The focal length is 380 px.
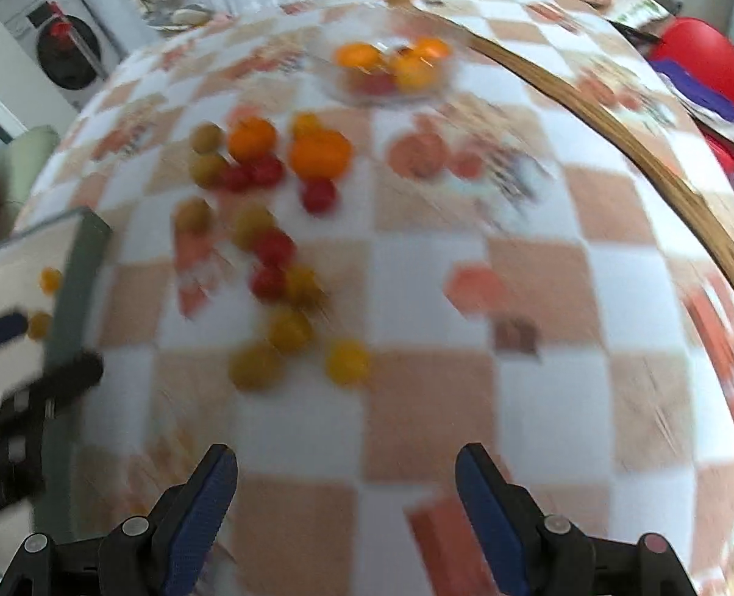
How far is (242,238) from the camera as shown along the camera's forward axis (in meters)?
0.209

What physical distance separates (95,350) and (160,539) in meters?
0.210

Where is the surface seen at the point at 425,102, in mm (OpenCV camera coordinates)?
(47, -156, 265)

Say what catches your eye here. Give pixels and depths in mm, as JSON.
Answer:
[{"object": "wooden strip", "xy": [630, 138], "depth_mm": 217}, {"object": "tray", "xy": [82, 278], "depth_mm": 222}]

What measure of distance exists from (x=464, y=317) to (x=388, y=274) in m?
0.046

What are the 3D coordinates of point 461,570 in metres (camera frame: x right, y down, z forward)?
(0.046, 0.121, 0.133)

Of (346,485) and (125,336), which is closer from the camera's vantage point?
(346,485)

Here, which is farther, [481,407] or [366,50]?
[366,50]

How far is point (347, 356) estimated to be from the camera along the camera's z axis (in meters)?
0.167

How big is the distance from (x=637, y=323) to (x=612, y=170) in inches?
4.67

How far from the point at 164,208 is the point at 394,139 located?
0.584ft

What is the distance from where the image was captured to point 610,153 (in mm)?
226

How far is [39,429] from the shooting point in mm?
88

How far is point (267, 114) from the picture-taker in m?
0.285

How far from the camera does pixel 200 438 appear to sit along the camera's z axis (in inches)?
6.89

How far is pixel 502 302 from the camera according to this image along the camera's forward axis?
187 mm

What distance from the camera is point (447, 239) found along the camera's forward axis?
207 mm

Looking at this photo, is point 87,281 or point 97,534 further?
point 87,281
